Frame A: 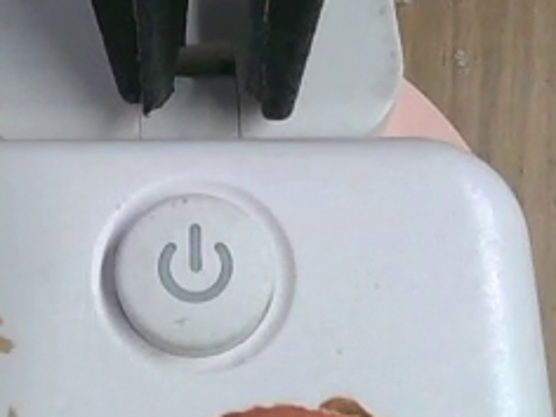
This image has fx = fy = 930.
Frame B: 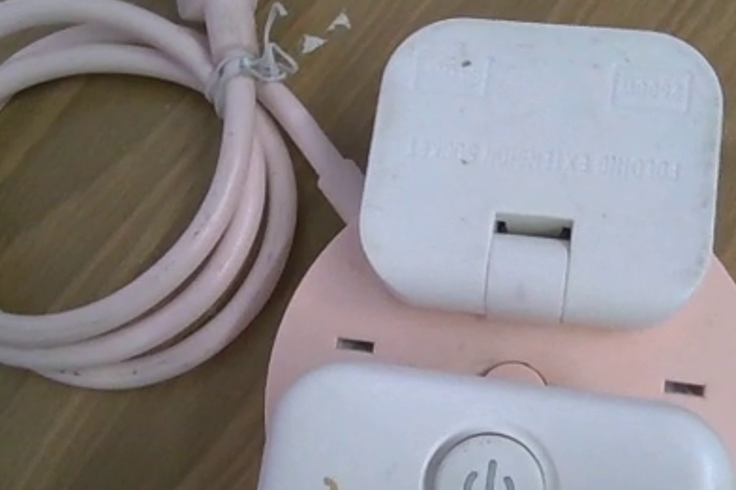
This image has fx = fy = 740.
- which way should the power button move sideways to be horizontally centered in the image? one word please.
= left
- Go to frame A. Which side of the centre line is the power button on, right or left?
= left
